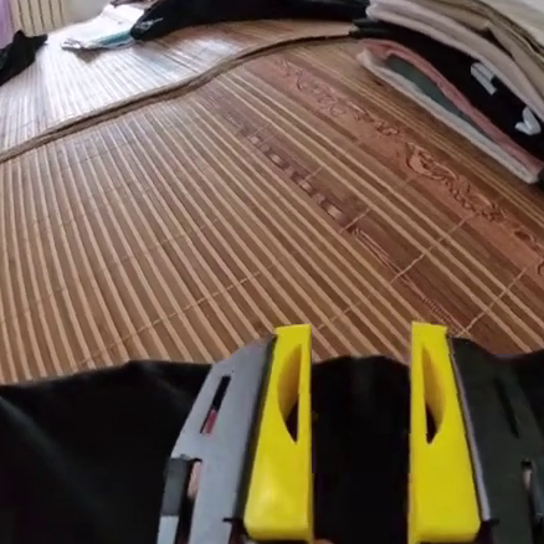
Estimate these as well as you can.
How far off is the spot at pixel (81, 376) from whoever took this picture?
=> 23.1 cm
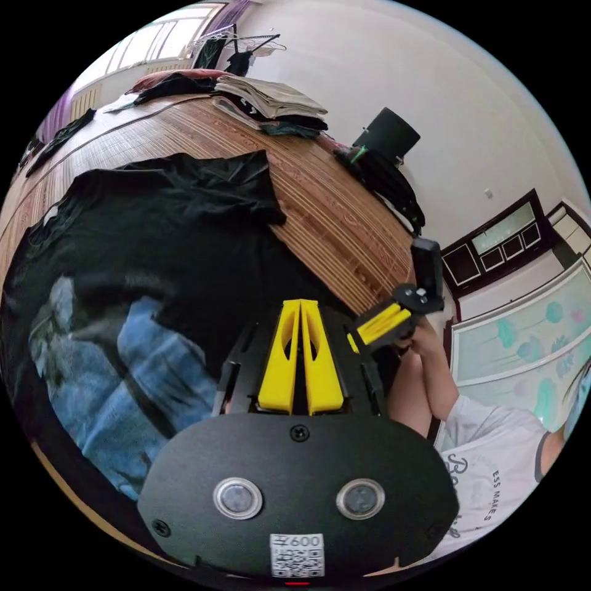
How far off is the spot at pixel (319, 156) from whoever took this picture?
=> 59.4 cm
